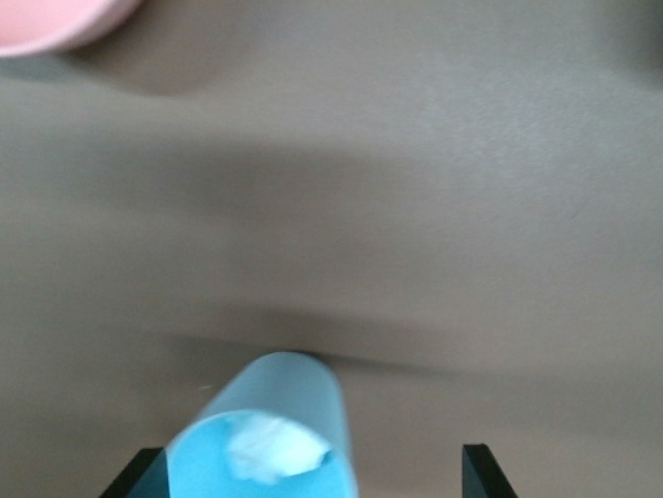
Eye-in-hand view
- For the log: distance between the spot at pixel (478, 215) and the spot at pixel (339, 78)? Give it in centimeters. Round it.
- About 9 cm, straight-line.
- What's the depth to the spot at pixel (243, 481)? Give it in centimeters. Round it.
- The depth is 24 cm.
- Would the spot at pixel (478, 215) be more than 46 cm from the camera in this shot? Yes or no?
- No.
